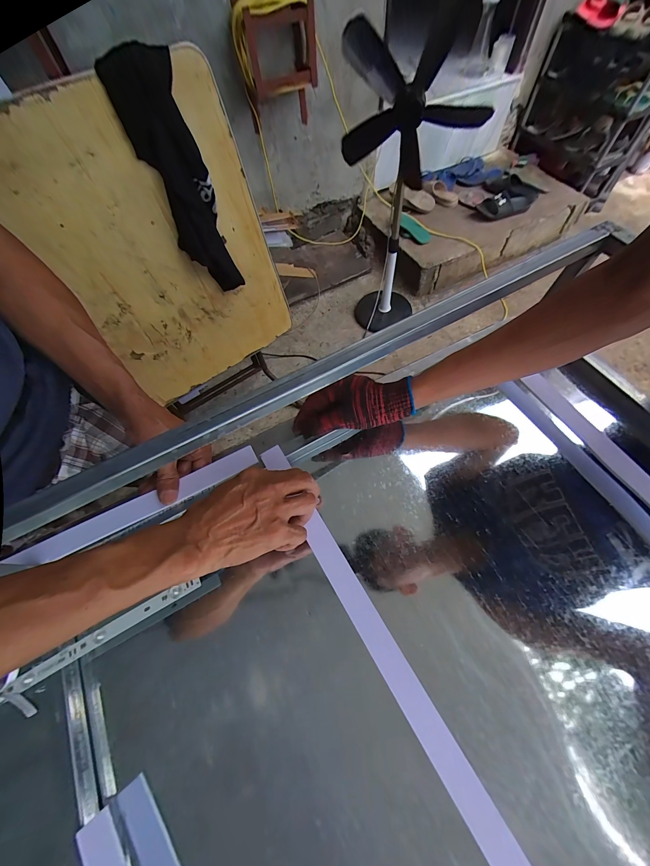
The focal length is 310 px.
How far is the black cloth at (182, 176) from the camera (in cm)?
64.6
